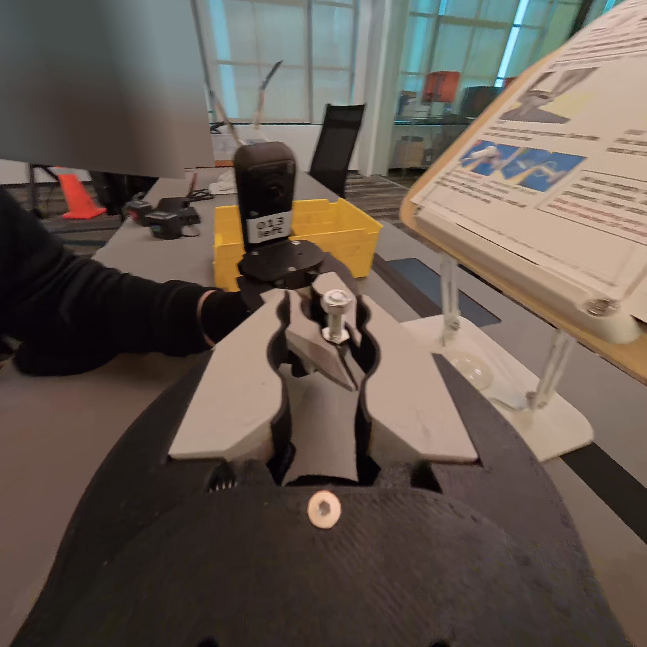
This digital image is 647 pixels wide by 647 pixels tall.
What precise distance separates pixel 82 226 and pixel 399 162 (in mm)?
4846

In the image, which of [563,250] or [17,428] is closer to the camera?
[563,250]

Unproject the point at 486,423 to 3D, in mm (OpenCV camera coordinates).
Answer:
(42, 26, 70)

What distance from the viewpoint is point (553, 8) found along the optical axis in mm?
4301

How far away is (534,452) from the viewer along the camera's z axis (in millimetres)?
262

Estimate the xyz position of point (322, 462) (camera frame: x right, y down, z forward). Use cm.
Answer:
(-0.1, 13.2, 25.6)

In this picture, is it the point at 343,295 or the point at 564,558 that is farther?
the point at 343,295

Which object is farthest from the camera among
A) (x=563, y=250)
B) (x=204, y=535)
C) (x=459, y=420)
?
(x=563, y=250)

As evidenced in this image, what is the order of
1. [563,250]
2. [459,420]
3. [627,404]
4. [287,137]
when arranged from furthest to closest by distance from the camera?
1. [287,137]
2. [627,404]
3. [563,250]
4. [459,420]

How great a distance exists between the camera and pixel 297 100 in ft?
14.238

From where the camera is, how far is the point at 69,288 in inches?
12.77

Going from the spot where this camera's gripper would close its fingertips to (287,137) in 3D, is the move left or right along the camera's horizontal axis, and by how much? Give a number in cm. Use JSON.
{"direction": "left", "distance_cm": 58.9}

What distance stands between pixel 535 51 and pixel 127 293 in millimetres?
7259

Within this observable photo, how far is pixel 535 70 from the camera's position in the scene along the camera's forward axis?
29.3cm

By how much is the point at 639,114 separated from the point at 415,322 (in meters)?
0.284

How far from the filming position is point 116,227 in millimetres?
2731

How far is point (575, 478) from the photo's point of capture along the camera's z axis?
24.7 cm

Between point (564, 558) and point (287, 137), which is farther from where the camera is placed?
point (287, 137)

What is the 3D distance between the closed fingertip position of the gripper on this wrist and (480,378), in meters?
0.268

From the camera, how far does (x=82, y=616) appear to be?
1.50 inches

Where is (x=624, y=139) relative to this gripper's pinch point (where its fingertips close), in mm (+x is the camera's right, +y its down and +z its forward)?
(220, -120, 46)

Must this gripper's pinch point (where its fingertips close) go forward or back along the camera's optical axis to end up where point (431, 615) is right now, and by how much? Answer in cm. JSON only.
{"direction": "back", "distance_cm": 11.4}

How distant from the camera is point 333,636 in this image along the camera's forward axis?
0.121ft

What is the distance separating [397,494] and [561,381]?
401mm

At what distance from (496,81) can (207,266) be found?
6.536 m

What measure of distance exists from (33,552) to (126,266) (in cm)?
52.2

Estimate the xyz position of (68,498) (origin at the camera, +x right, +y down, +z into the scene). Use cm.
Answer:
(-21.6, 14.9, 23.0)
